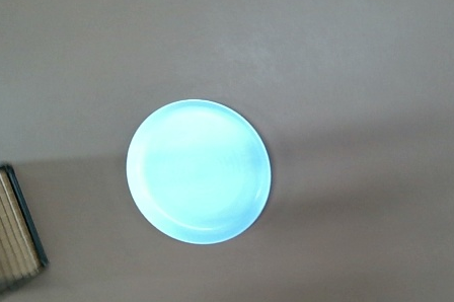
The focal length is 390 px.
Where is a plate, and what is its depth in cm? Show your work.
Position in the image: (198, 159)
Edge pixels: (127, 171), (271, 171)
Apparent size = 271 - 127 = 144 px
True size ≈ 18.6 cm
Distance from the camera = focal length × true size / apparent size = 390 × 18.6 / 144 = 50.4 cm
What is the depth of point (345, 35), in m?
0.446
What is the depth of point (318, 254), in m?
0.516
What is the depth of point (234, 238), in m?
0.525
